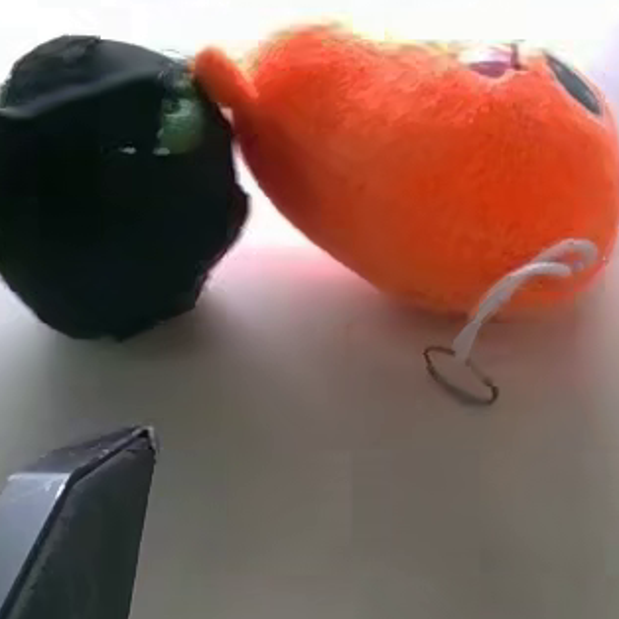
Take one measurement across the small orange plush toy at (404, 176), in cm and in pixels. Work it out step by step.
True size ≈ 5.3 cm
Edges: (393, 296), (418, 43)
Size in pixels = sqrt((418 - 393)^2 + (296 - 43)^2) = 254 px
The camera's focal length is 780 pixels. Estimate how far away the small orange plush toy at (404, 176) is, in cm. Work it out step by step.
Depth = focal length * true size / size in pixels = 780 * 5.3 / 254 = 16.3 cm
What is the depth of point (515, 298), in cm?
16.3
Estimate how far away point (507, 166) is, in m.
0.154
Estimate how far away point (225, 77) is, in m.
0.158
